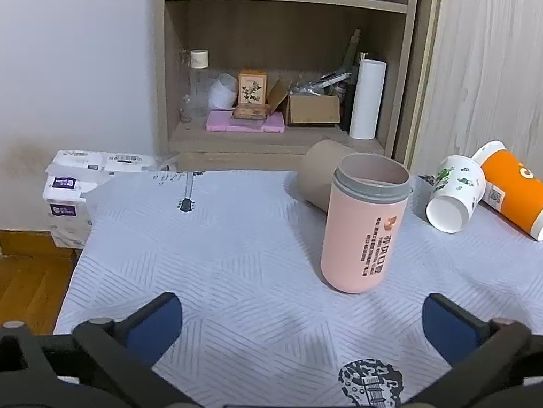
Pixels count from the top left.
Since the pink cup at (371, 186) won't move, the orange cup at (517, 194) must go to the left in the image to meet it.
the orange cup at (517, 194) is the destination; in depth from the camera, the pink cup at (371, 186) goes farther
